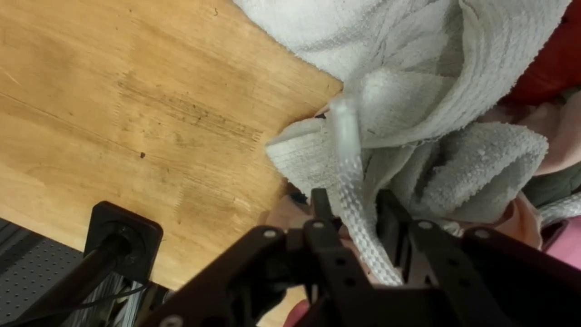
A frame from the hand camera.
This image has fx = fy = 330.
Give me the range from the camera to the spot at pixel x=283, y=82. [mm] Return JSON.
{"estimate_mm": 286}
How do the spot at pixel x=63, y=136 and the spot at pixel x=322, y=75 compare, which is closer to the camera? Return JSON.
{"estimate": "spot at pixel x=322, y=75"}
Give the depth of the spot at pixel x=296, y=213 relative to the camera. [mm] Return JSON.
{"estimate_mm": 242}
Let me know the depth of the spot at pixel x=251, y=225. [mm] Return JSON.
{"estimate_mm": 343}
What's the z-distance of the spot at pixel x=73, y=13 from the camera in mm? Return JSON.
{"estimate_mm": 288}
